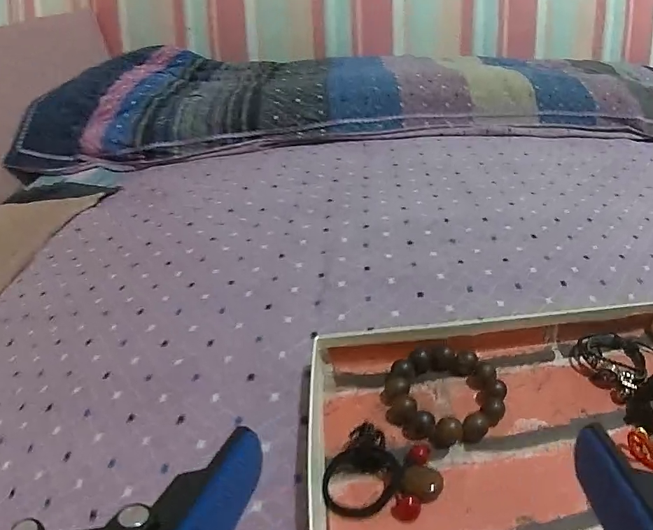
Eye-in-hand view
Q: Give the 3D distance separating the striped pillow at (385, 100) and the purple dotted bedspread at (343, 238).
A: 20.2 inches.
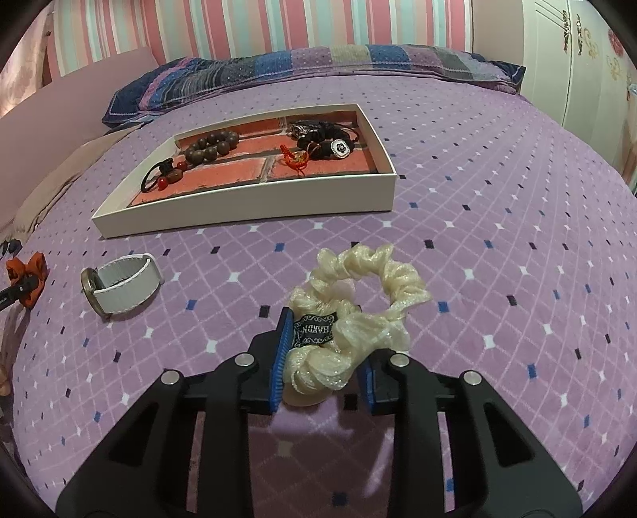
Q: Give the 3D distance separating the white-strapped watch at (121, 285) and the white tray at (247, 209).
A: 4.6 inches.
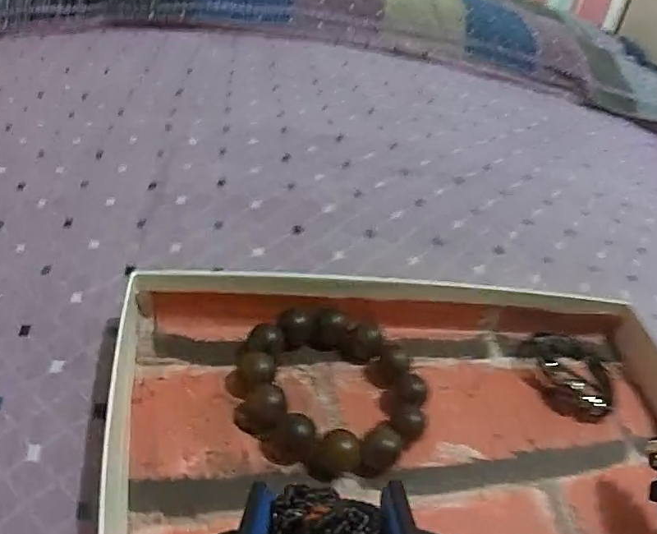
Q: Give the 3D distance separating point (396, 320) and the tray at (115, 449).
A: 6.7 inches.
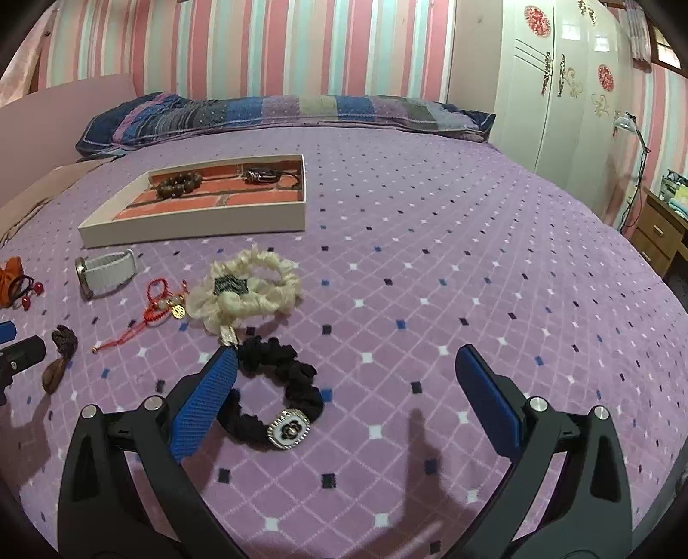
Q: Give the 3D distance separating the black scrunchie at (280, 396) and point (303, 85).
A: 70.7 inches.
